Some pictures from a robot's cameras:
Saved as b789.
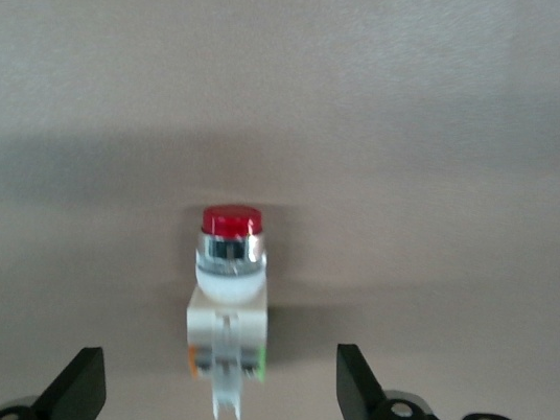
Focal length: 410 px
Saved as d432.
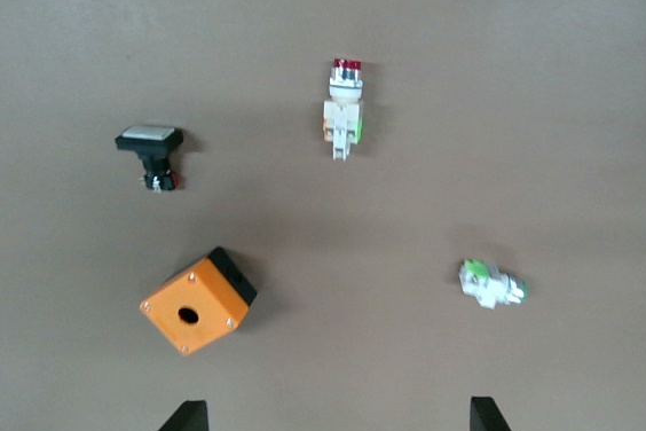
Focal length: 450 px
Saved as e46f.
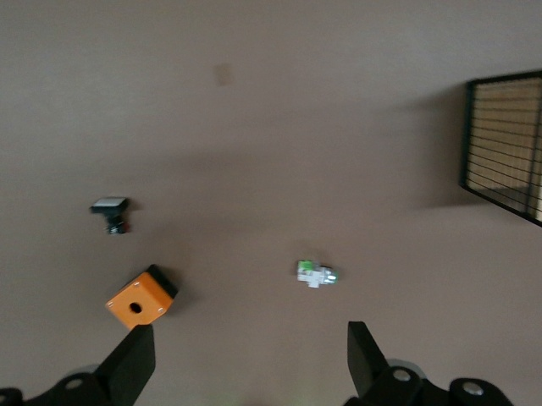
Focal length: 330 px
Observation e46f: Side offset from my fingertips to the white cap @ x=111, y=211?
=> left by 0.253 m
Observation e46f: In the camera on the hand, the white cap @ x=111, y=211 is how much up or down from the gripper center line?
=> up by 0.023 m
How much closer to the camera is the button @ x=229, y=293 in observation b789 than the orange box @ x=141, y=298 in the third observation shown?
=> 0.382 m
